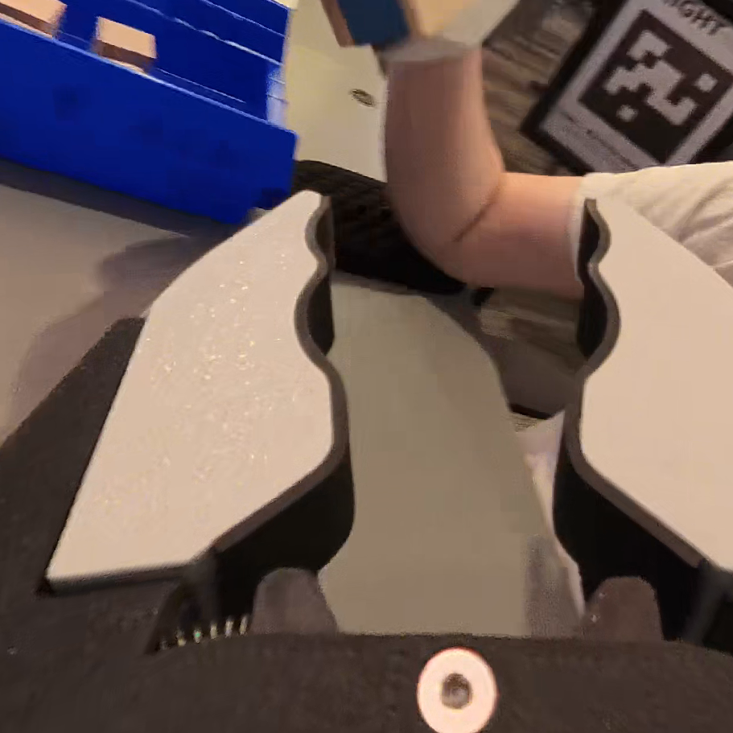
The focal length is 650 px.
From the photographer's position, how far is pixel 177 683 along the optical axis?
5.8cm

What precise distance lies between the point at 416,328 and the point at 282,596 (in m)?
0.47

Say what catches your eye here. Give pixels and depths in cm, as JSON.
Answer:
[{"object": "blue bin", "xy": [26, 52], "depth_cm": 37.2}, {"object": "marker card", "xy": [652, 86], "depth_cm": 76.1}]

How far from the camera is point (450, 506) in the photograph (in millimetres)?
436

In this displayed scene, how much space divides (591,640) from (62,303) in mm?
395

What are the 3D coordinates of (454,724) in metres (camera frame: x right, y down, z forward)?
(0.008, 0.027, 0.057)

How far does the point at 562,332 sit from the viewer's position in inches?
81.06

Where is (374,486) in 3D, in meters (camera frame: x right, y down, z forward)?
(0.010, 0.068, 0.418)

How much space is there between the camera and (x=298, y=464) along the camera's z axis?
77 mm

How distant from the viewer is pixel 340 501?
0.263 feet

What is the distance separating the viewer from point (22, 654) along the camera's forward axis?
65 mm

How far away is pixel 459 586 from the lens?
0.40 metres

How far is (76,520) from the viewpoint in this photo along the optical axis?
0.07 metres

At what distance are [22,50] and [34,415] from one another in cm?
37.3
